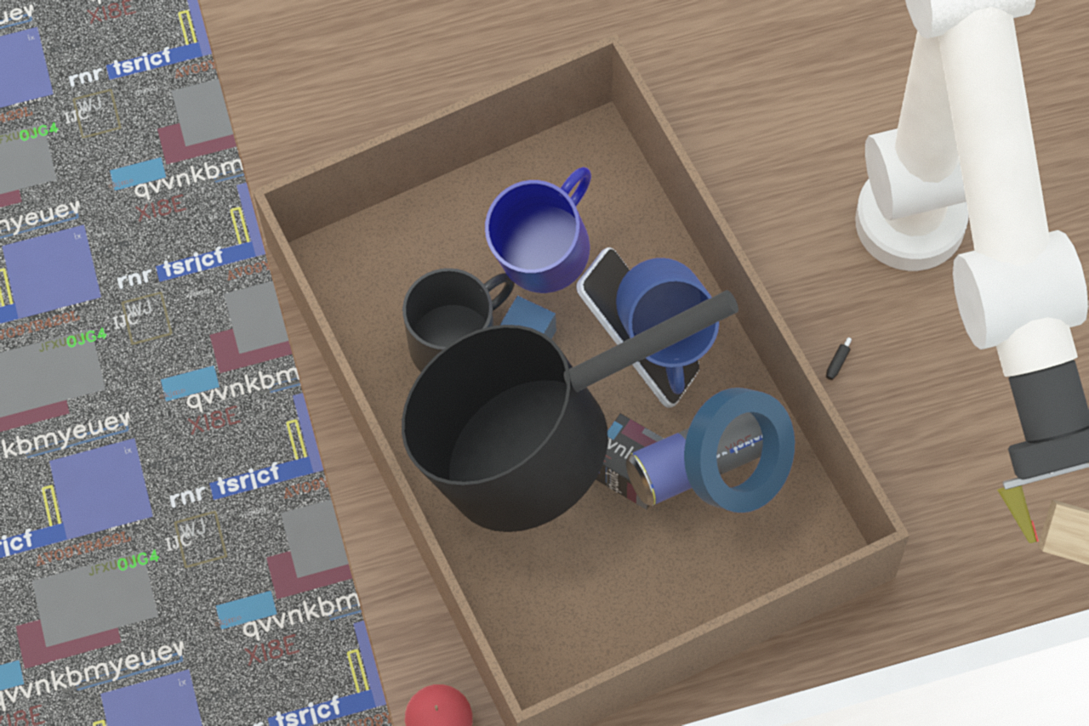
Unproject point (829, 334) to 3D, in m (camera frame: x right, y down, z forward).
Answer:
(0.286, -0.029, 2.499)

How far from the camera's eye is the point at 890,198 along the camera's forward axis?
7.896 ft

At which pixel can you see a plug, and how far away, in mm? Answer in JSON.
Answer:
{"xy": [838, 360], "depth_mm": 2474}

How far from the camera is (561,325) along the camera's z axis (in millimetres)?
2506

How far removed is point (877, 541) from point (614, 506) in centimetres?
27.8

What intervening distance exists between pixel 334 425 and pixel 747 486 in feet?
1.394

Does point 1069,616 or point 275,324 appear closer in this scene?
point 1069,616

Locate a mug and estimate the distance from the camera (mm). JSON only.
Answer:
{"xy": [659, 302], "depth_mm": 2410}

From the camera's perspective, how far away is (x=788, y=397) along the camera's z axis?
8.032 feet

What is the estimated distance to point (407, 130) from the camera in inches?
97.10

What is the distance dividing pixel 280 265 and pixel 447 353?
27.0 cm

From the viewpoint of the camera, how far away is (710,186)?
2.569 metres

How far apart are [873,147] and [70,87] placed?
5.278ft

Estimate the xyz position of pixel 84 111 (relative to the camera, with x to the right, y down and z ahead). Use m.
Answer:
(-0.673, -0.368, 3.638)

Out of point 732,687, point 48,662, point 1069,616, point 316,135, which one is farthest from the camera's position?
point 48,662

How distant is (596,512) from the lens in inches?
95.42

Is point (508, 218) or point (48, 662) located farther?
point (48, 662)

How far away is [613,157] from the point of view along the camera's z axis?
2.582m

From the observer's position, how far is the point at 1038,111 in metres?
2.597
